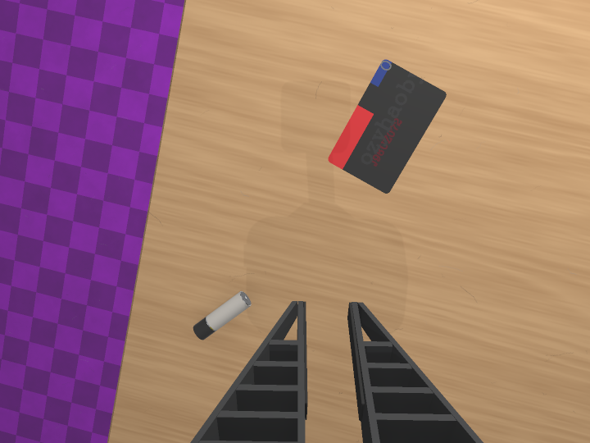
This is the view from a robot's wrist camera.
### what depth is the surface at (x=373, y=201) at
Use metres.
0.376 m

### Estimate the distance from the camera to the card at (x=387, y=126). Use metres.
0.366 m

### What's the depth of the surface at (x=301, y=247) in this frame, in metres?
0.387 m

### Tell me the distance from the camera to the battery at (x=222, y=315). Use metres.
0.387 m

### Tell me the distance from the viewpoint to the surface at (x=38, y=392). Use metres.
1.117 m

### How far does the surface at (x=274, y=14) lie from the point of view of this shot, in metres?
0.363 m

